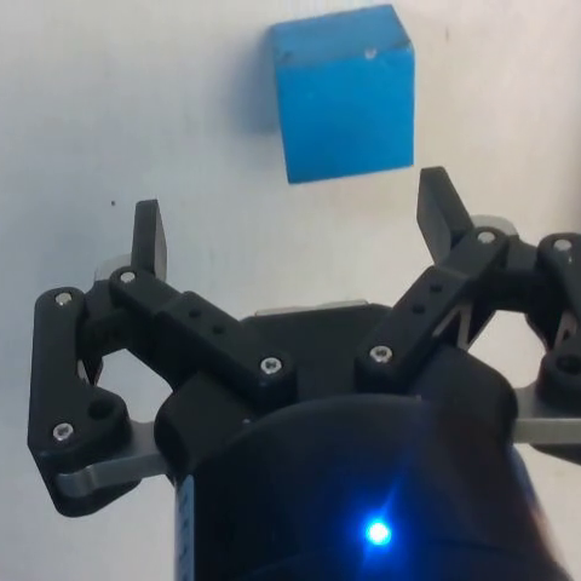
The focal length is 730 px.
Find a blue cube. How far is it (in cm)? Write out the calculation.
Position in the image: (344, 108)
Edge pixels: (278, 103), (413, 84)
Apparent size = √((413 - 278)² + (103 - 84)²) = 136 px
Physical size ≈ 5.0 cm
Distance = focal length × physical size / apparent size = 730 × 5.0 / 136 = 26.8 cm
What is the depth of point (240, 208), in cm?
36.8
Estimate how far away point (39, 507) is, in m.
0.533
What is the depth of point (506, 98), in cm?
32.7
